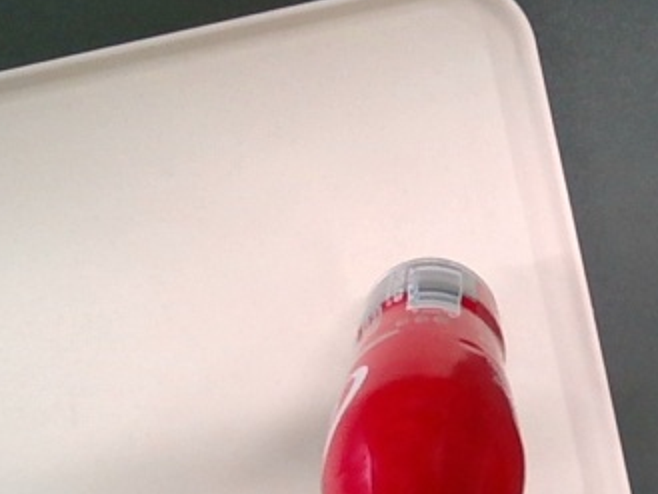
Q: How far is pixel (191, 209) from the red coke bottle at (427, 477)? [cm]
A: Measured in 3D, the distance from pixel (191, 209) to the red coke bottle at (427, 477) is 22.0 cm.
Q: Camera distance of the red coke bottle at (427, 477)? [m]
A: Looking through the camera, the red coke bottle at (427, 477) is about 0.147 m away.
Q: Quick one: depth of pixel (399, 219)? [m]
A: The depth of pixel (399, 219) is 0.335 m.
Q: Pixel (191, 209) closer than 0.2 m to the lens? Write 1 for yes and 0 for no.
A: 0
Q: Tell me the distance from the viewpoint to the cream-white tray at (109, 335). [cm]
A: From the lens, the cream-white tray at (109, 335) is about 34.6 cm away.
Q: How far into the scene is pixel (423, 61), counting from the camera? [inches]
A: The distance between the lens and pixel (423, 61) is 13.2 in.
